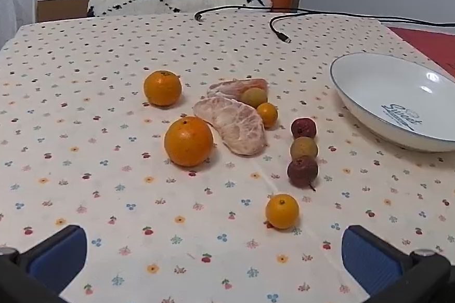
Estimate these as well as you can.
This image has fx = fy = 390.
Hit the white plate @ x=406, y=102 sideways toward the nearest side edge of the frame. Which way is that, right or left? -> right
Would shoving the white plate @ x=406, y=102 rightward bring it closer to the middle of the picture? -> no
